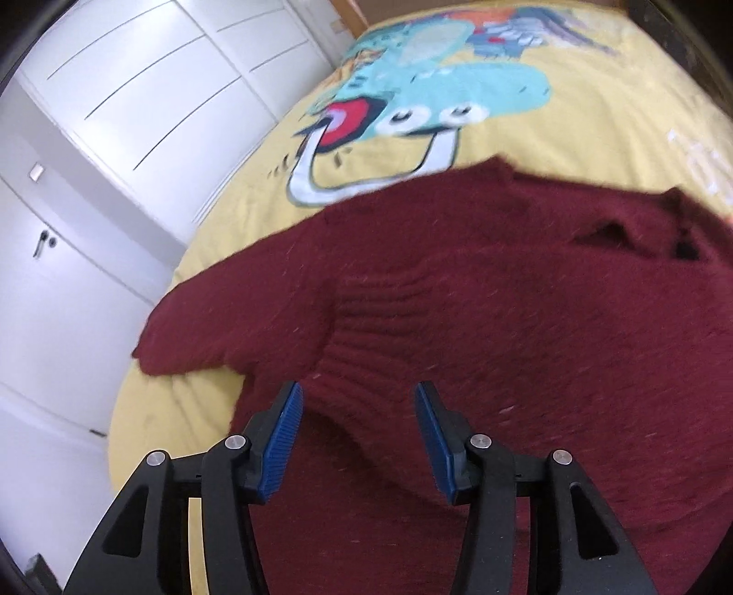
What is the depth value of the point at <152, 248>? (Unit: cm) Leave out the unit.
100.8

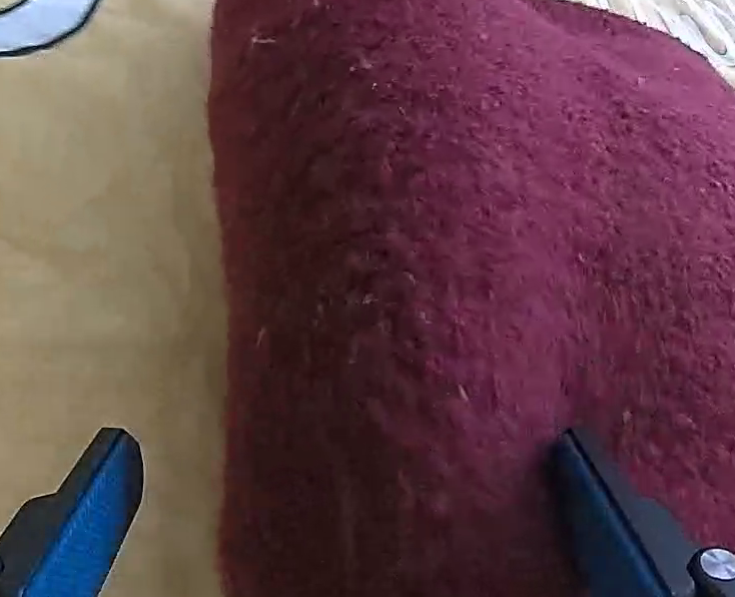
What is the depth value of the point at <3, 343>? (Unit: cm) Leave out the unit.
15.3

